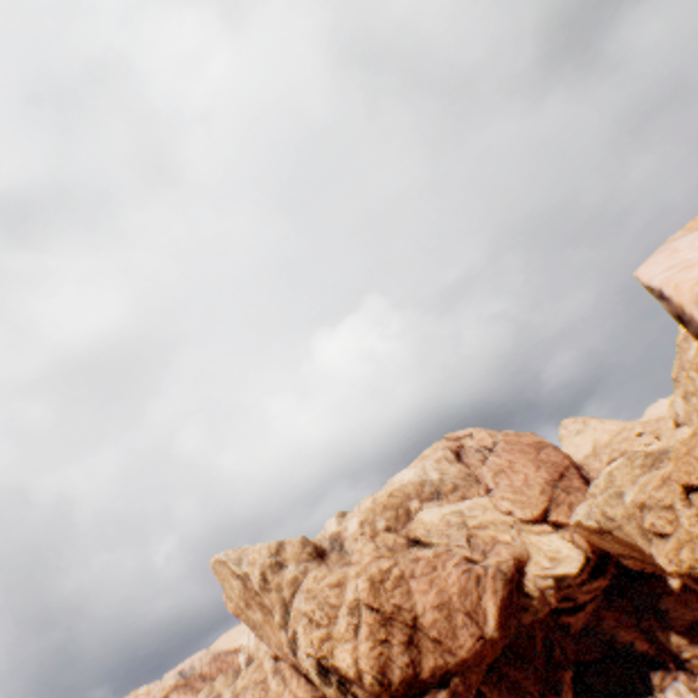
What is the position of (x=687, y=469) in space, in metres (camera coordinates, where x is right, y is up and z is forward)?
(26.35, -9.50, 64.22)

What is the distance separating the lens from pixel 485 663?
78005mm

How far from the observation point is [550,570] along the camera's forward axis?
280 ft

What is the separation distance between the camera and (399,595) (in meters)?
77.6

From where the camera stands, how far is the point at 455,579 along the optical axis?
79.1 m

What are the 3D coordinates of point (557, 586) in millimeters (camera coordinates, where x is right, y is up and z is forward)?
(21709, -25817, 85346)

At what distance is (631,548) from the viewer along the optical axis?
267ft

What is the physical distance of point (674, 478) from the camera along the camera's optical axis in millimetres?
64671

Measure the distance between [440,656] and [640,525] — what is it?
75.9ft

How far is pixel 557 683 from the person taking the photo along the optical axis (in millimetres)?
86639

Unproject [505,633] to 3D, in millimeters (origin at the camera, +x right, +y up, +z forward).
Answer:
(15183, -29256, 79726)

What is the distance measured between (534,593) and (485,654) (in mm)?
9380

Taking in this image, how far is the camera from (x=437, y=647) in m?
76.4

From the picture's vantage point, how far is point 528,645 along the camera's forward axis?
282 ft
